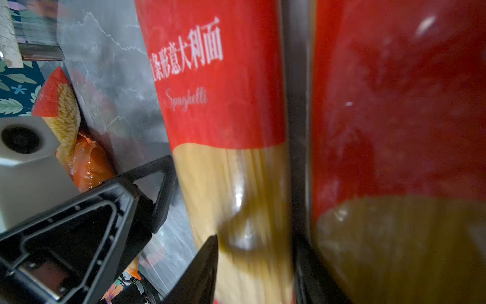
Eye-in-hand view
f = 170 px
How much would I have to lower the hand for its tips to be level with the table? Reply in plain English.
The drop is 1.8 centimeters.
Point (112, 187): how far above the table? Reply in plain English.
It's 5.4 centimeters up.
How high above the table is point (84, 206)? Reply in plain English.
It's 6.6 centimeters up.
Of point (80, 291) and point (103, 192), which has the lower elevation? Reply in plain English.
It's point (103, 192).
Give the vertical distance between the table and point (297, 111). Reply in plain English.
It's 0.0 centimeters up.
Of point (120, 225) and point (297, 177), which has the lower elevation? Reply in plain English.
It's point (297, 177).
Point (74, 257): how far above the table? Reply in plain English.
It's 7.8 centimeters up.
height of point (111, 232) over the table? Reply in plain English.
It's 6.1 centimeters up.
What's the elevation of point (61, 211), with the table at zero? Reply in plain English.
It's 7.5 centimeters up.
